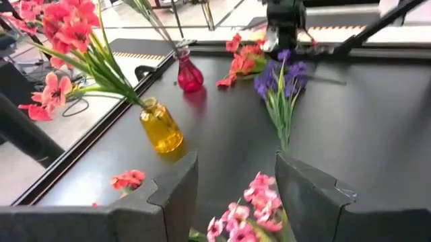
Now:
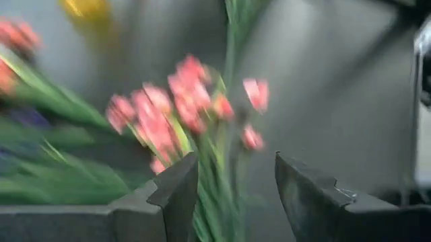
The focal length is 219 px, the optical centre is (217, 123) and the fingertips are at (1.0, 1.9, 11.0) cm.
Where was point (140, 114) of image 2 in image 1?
[230, 230]
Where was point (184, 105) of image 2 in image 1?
[261, 211]
